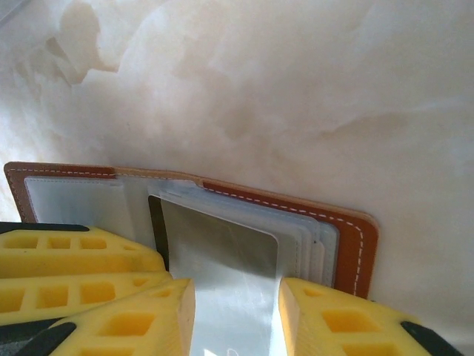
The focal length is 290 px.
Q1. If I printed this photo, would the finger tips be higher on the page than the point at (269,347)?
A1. yes

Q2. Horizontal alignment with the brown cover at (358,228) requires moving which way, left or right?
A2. right

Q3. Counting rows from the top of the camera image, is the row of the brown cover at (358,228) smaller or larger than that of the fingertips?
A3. smaller

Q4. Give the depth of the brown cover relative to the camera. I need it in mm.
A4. 78

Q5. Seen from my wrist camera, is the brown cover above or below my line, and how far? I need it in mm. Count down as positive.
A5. -27

